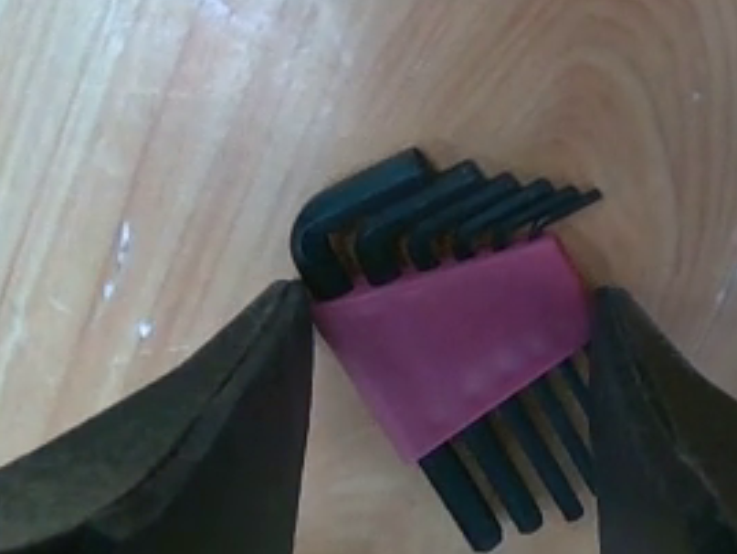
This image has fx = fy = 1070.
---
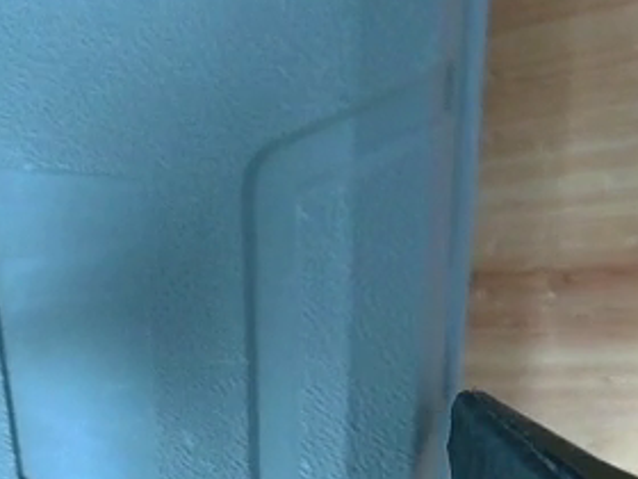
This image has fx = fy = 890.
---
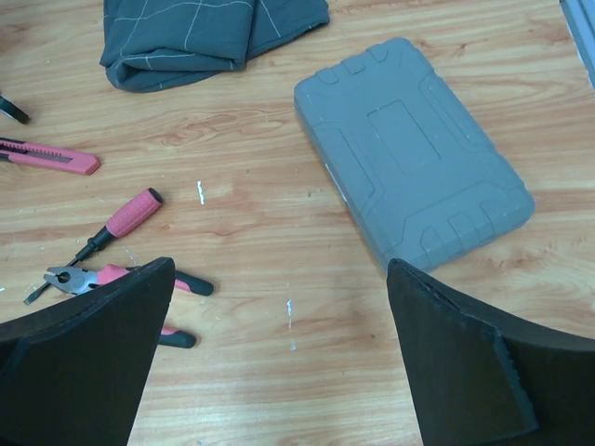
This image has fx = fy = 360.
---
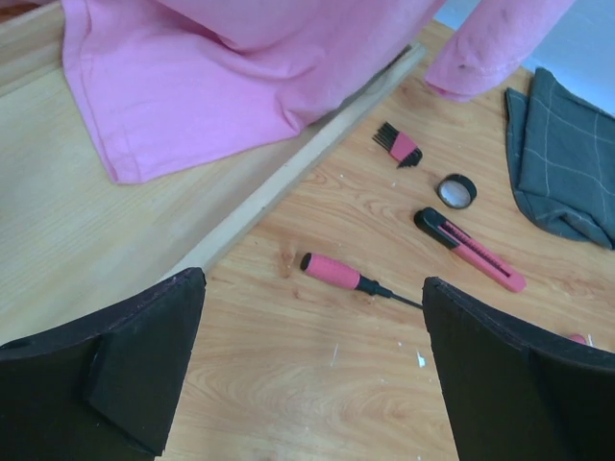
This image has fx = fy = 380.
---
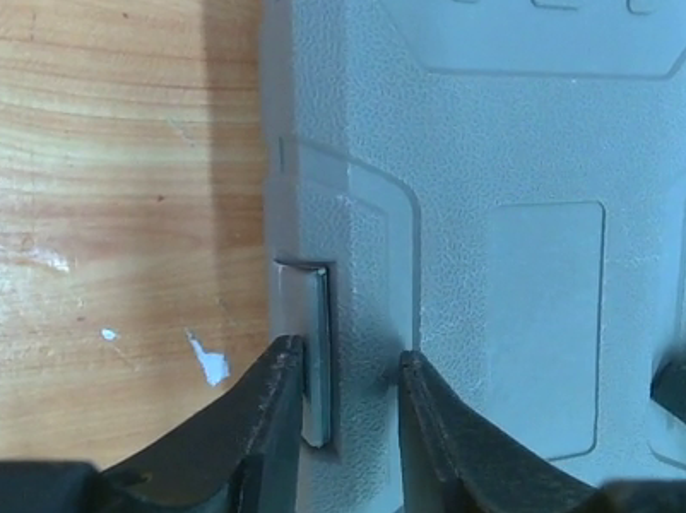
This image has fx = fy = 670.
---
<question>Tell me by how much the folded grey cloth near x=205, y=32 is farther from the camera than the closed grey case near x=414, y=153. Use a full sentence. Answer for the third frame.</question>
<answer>The camera's distance to the folded grey cloth near x=205, y=32 is greater than its distance to the closed grey case near x=414, y=153 by 3.8 inches.</answer>
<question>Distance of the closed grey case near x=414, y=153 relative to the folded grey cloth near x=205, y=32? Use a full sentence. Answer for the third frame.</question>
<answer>The actual distance between the folded grey cloth near x=205, y=32 and the closed grey case near x=414, y=153 is close to 10.2 inches.</answer>
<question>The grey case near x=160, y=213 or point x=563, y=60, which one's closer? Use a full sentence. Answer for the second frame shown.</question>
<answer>Of point x=563, y=60 and the grey case near x=160, y=213, the one in front from the camera's view is the grey case near x=160, y=213.</answer>
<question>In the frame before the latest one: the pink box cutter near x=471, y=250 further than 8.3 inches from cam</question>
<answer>Yes</answer>
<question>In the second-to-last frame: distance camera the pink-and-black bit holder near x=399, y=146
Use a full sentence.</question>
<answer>The distance from the camera to the pink-and-black bit holder near x=399, y=146 is 17.3 inches.</answer>
